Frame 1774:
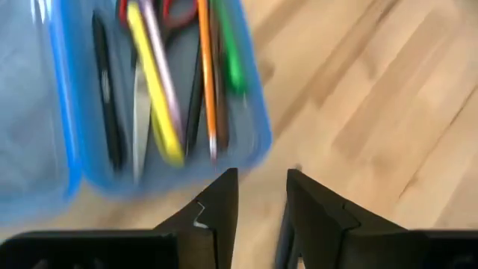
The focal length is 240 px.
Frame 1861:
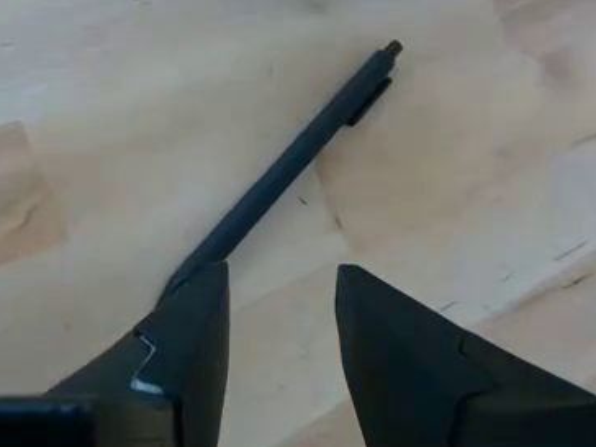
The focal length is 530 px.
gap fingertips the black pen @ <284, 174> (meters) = 0.092
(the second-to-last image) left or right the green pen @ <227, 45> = left
